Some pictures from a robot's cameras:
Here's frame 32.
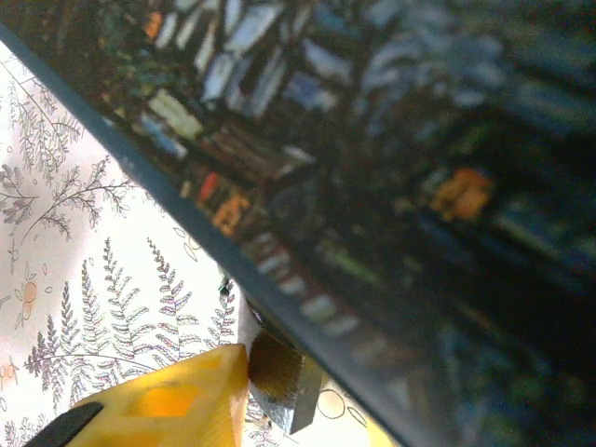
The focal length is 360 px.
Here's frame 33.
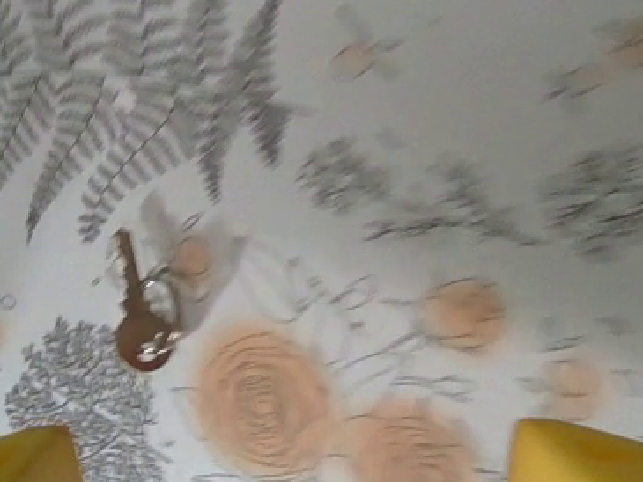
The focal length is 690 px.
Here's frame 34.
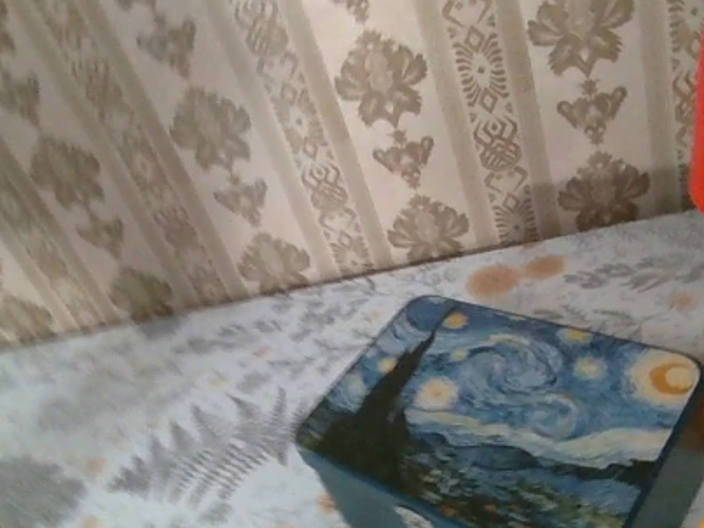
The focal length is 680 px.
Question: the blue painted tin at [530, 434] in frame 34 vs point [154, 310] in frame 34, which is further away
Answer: It would be point [154, 310] in frame 34.

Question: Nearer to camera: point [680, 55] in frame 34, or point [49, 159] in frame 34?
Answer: Point [680, 55] in frame 34, I think.

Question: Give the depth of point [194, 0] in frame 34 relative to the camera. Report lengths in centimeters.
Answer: 48.8 cm.

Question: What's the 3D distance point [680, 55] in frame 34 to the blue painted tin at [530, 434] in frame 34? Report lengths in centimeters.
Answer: That's roughly 31.1 cm.

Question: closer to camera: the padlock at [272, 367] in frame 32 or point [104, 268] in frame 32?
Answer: Closer: the padlock at [272, 367] in frame 32

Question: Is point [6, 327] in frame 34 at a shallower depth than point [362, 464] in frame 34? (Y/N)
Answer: N

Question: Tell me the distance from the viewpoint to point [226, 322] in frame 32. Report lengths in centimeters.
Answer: Roughly 12.3 cm.

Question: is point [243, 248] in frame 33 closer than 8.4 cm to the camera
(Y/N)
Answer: N

